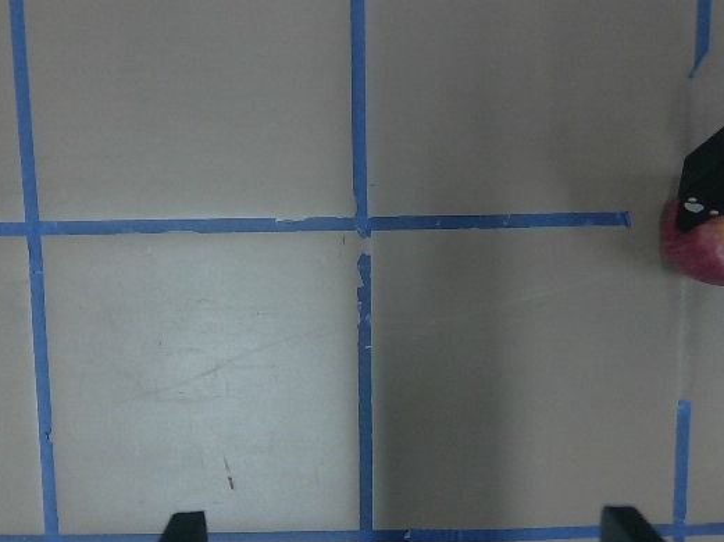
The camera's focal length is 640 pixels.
Input: Tell me the distance from the viewpoint to the point at [653, 139]. Answer in inches. Answer in JSON.
Output: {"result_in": 18.4}
Input: Looking at this photo, what's the depth of the point at [492, 503], in inches? Answer in JSON.
Output: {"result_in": 19.2}
Input: how far between the point at [0, 456] and the point at [653, 139]
Answer in inches. Answer in JSON.
Output: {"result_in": 21.0}
Input: How far away does the point at [328, 452] sit from the point where this was shot, in inches? Answer in JSON.
Output: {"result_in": 18.9}
